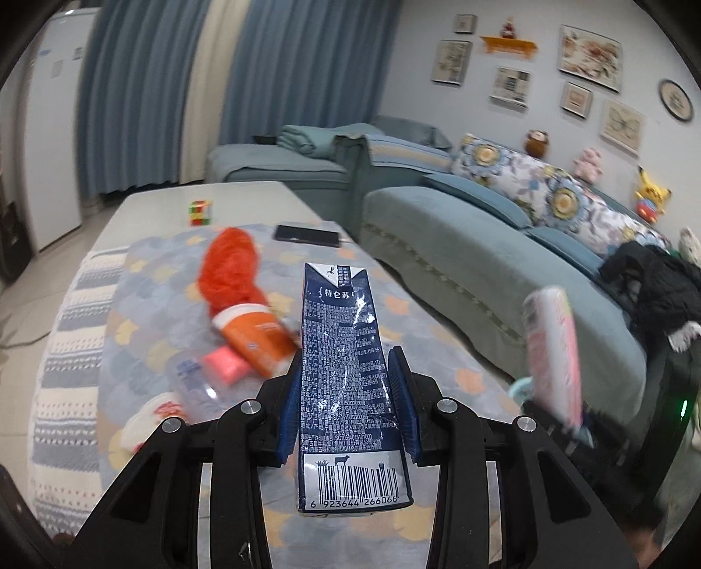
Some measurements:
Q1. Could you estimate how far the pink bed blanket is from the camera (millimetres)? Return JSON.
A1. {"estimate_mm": null}

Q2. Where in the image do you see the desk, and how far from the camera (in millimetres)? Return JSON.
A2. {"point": [144, 244], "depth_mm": 493}

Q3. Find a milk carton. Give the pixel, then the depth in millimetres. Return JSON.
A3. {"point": [346, 372], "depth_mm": 109}

